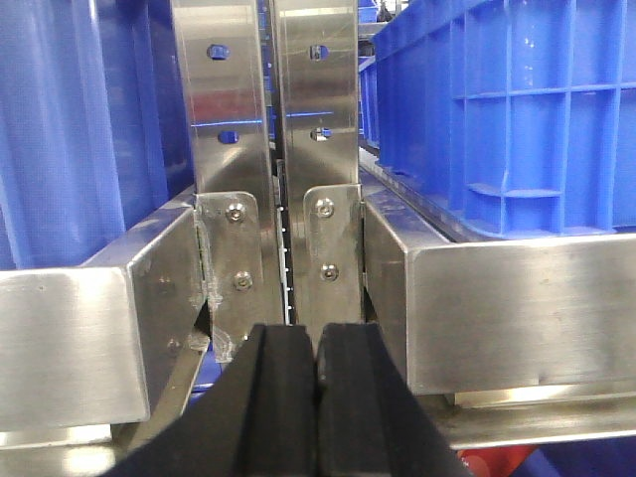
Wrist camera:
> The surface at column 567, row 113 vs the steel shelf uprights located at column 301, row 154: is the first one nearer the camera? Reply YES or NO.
YES
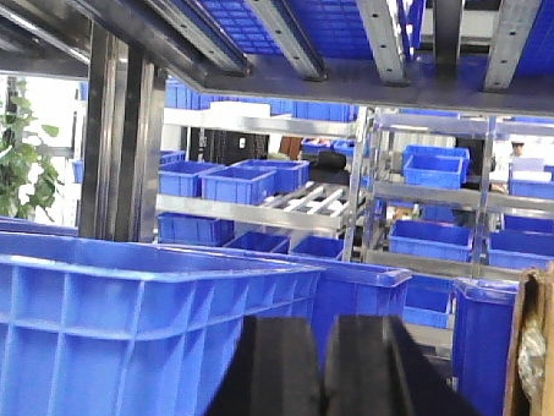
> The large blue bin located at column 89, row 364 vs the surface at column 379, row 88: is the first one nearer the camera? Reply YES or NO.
YES
